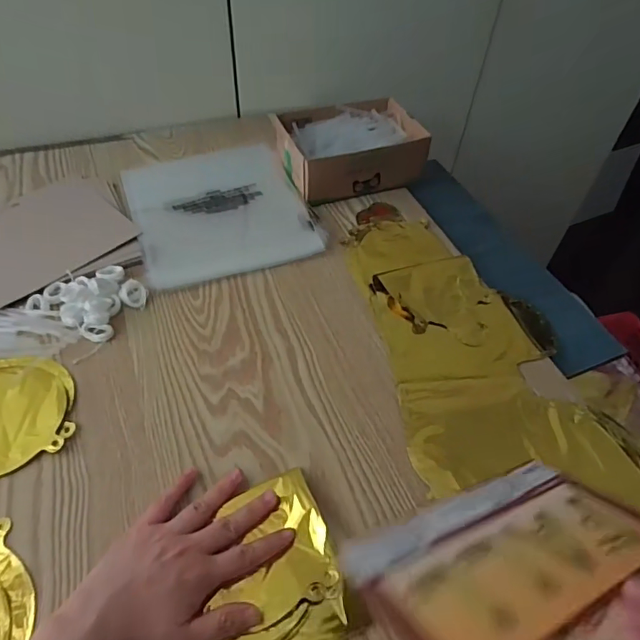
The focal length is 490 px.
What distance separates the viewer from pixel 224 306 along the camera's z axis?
0.543m

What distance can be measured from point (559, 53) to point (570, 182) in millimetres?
334

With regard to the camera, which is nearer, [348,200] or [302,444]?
[302,444]

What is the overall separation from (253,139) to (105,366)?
0.442 metres

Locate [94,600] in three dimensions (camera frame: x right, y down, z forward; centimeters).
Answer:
(-14.6, 18.0, 32.1)

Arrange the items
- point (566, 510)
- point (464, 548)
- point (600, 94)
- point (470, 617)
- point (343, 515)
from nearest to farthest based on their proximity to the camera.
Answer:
point (470, 617) → point (464, 548) → point (566, 510) → point (343, 515) → point (600, 94)

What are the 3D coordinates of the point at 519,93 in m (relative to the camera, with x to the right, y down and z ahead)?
(0.552, -0.629, 1.344)

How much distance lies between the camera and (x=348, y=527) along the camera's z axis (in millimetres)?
398

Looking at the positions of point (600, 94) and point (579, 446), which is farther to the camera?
point (600, 94)

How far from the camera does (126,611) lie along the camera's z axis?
31.9 cm

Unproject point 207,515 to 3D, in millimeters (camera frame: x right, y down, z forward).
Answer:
(-88, 152, 389)

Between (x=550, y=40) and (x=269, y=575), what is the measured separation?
4.690 feet

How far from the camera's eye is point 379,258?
0.603m

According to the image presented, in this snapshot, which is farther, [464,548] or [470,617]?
[464,548]

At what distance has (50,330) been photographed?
506mm

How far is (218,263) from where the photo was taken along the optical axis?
1.923 ft

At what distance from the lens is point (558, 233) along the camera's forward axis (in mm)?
1425

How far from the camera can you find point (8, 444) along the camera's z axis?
1.407 ft

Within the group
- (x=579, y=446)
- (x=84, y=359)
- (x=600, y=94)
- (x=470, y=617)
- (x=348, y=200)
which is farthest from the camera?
(x=600, y=94)

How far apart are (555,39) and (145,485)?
1.424 metres

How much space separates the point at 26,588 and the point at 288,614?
19.2cm

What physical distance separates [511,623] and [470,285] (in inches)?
14.82

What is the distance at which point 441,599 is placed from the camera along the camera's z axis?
26.7 cm
